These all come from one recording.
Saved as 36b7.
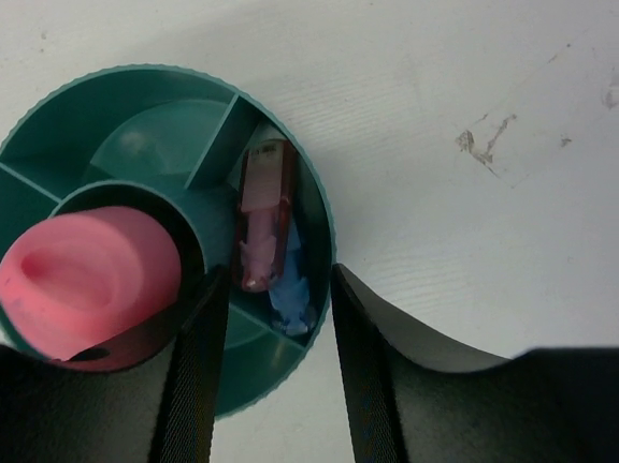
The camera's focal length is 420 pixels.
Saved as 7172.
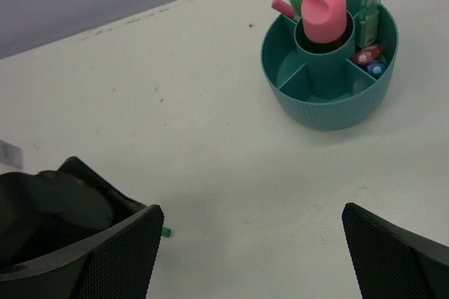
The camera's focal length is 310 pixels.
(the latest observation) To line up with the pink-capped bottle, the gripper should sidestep right.
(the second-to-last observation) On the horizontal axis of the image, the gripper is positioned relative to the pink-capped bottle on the right.
